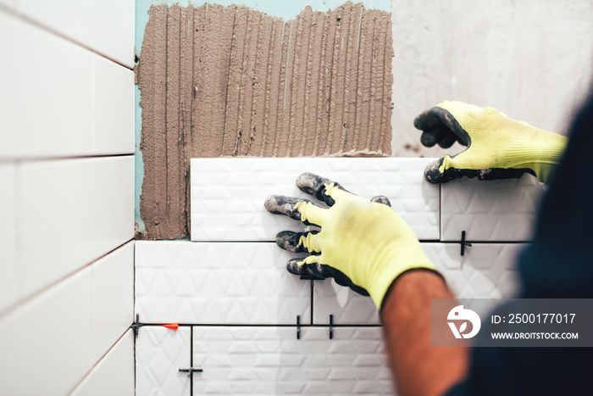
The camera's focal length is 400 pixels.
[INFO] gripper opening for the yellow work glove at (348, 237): 9.7 centimetres.
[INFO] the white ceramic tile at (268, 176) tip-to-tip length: 31.7 centimetres.
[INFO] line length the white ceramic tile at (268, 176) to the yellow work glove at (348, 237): 14.7 centimetres.
